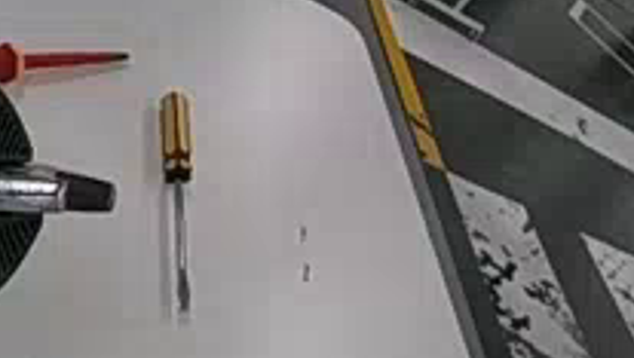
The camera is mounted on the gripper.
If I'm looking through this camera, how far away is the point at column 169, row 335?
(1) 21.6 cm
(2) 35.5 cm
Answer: (2)
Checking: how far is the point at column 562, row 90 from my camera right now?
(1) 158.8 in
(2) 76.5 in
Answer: (1)
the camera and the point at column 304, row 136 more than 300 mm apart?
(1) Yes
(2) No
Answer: (1)
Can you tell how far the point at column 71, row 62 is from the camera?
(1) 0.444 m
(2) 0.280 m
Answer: (1)
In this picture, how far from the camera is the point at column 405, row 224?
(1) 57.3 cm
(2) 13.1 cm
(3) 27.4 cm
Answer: (1)
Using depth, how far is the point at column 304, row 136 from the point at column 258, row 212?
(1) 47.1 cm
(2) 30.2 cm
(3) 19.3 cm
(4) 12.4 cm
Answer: (4)
